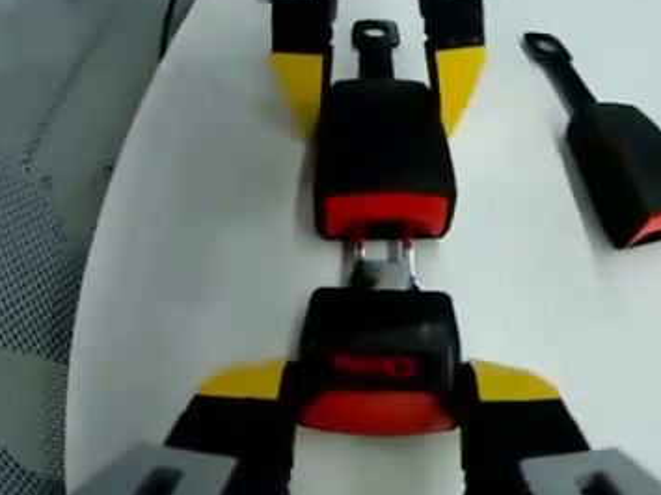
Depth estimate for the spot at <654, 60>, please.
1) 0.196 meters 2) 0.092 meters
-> 1)
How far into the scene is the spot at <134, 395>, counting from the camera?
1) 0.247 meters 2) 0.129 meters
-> 2)
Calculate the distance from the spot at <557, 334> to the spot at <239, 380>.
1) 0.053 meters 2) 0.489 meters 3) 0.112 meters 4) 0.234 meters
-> 3)
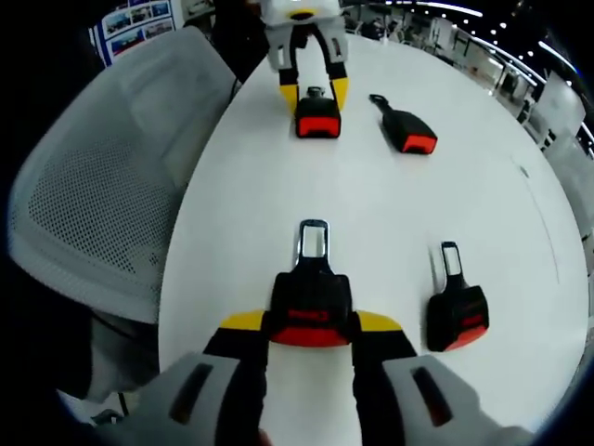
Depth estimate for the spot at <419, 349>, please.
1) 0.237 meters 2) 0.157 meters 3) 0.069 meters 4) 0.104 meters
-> 4)
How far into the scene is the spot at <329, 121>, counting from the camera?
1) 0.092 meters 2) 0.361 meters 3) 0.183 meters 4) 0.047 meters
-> 3)
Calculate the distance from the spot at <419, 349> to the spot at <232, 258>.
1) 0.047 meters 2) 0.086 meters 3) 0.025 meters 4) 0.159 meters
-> 4)
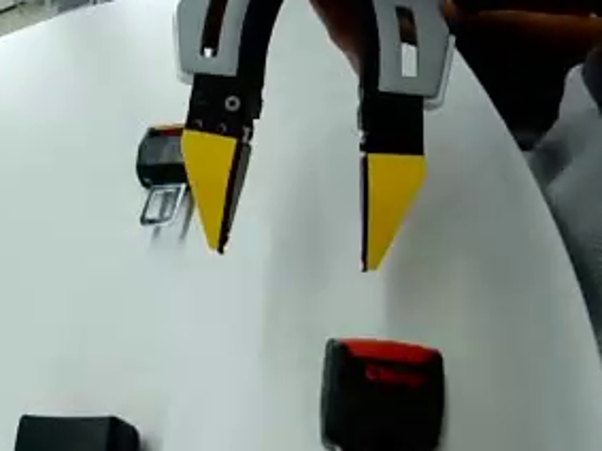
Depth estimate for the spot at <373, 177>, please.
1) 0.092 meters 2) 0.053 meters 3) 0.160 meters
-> 3)
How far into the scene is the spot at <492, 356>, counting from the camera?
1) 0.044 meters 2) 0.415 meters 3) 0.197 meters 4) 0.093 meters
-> 3)
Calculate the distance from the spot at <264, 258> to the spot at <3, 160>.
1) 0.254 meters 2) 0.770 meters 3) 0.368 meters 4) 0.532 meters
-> 1)
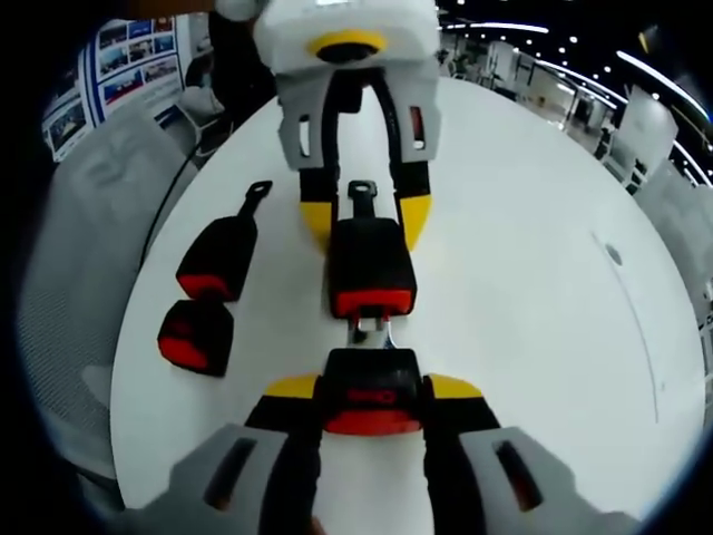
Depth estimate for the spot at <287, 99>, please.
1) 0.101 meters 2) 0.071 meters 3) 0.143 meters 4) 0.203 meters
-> 1)
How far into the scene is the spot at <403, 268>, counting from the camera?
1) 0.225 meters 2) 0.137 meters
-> 2)
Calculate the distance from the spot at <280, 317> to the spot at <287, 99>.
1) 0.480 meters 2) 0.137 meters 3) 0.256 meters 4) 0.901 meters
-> 2)
